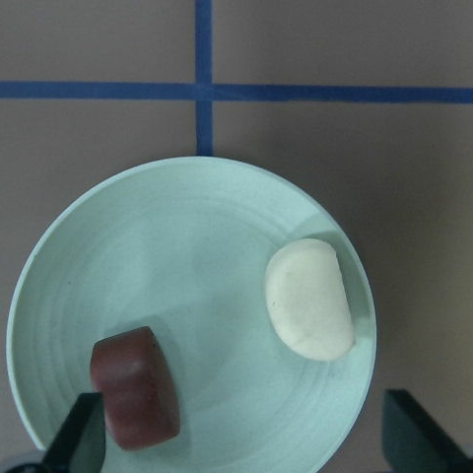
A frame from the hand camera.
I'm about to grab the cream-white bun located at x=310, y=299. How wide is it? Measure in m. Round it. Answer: About 0.04 metres
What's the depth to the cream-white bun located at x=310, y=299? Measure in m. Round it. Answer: About 0.24 metres
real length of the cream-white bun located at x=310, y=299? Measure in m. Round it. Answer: About 0.06 metres
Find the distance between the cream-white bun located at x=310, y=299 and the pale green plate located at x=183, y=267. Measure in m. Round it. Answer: About 0.08 metres
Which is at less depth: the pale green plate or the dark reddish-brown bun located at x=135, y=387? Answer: The dark reddish-brown bun
